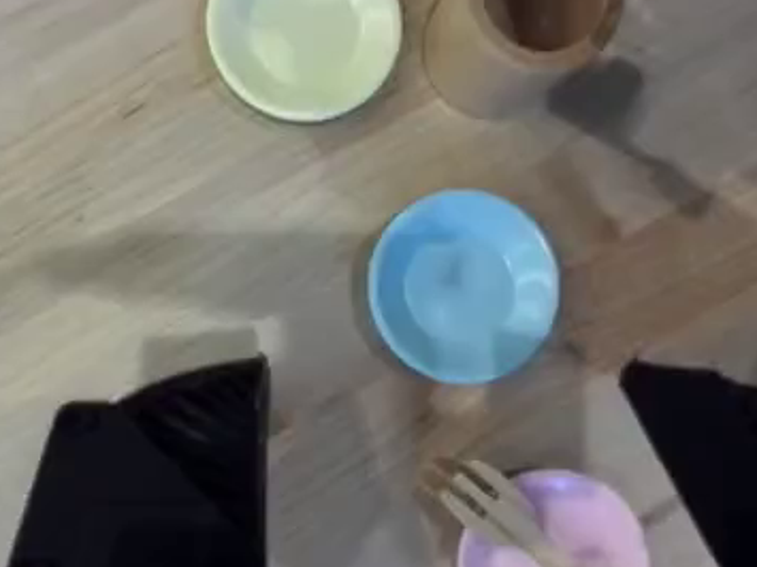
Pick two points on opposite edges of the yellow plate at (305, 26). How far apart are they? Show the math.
Actual size ≈ 8.2 cm
Opposite edges: (203, 27), (401, 27)
Apparent size = 401 - 203 = 198 px
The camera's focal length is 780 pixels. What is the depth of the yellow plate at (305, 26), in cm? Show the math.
Depth = focal length × actual size / apparent size = 780 × 8.2 / 198 = 32.3 cm
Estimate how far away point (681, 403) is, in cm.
14.6
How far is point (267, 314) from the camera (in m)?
0.326
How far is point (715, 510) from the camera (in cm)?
12.8
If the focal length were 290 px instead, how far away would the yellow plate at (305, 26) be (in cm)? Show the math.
Depth = focal length × actual size / apparent size = 290 × 8.2 / 198 = 12.0 cm
